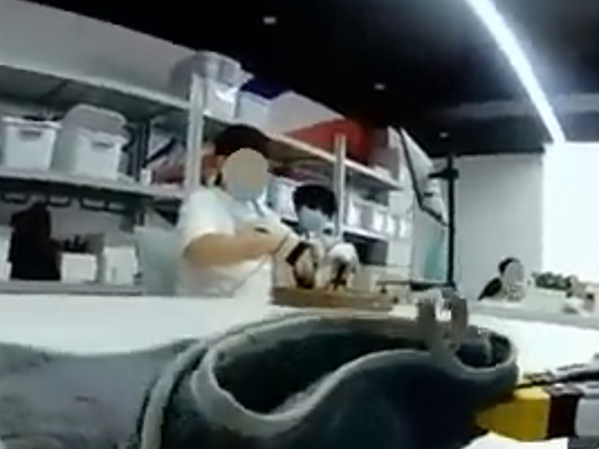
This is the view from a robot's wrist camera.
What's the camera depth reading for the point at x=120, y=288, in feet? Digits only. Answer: 8
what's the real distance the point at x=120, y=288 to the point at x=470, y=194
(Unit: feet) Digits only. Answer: 15
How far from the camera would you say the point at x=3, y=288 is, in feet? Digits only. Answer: 6
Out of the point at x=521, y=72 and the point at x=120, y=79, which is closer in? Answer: point at x=120, y=79
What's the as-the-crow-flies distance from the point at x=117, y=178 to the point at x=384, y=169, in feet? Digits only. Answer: 11
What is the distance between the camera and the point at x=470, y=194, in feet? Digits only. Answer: 19
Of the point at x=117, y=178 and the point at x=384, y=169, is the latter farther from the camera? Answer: Yep
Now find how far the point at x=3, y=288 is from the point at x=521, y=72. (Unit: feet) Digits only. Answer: 14
